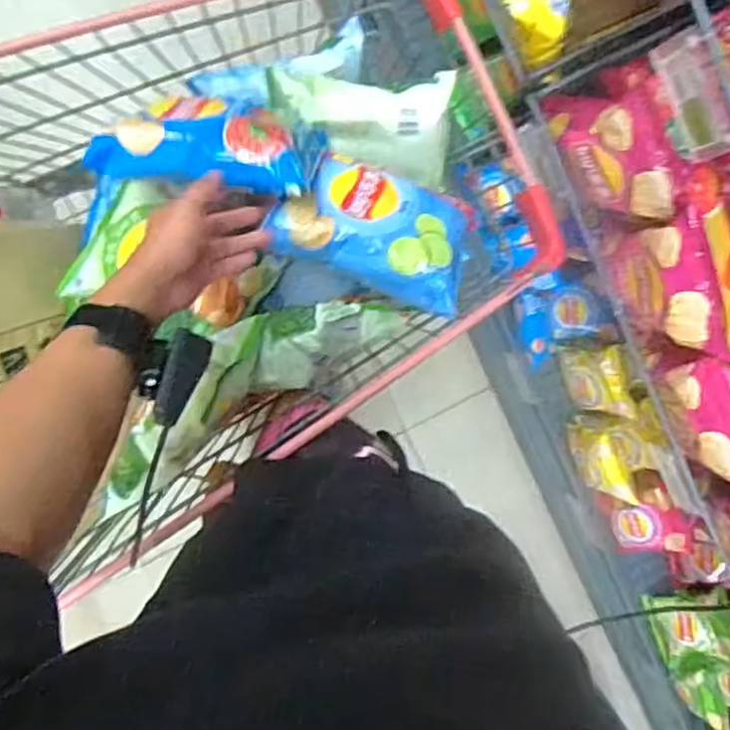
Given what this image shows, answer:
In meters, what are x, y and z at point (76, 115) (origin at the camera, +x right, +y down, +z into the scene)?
(-0.300, -0.259, 0.721)

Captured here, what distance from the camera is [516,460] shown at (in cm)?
141.6

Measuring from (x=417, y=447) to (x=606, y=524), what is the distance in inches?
14.87

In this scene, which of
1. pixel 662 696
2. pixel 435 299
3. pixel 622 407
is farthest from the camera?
pixel 662 696

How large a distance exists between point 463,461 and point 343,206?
85.2 centimetres

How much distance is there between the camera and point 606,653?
143.1 cm

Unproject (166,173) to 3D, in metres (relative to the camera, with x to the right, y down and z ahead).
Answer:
(-0.181, -0.175, 0.636)

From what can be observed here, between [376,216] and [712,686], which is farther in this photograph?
[712,686]

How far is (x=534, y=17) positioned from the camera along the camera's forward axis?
27.75 inches

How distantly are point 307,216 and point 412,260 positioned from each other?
10.8cm

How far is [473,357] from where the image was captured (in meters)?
1.385

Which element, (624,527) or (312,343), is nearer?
(312,343)

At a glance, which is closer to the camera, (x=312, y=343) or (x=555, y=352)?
(x=312, y=343)

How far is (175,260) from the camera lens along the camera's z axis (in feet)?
1.734

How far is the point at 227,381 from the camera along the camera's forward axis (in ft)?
2.236

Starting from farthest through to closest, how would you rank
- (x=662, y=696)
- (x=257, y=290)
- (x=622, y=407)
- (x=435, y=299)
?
(x=662, y=696)
(x=622, y=407)
(x=257, y=290)
(x=435, y=299)

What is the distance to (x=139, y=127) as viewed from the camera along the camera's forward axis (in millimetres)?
620

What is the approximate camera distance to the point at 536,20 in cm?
70.4

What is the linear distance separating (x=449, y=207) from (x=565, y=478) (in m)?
0.669

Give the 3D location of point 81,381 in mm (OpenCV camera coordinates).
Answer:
(-177, 10, 433)

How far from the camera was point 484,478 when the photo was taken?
142.2 centimetres

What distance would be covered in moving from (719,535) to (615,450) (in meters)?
0.295

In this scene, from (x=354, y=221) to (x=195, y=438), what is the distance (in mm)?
252
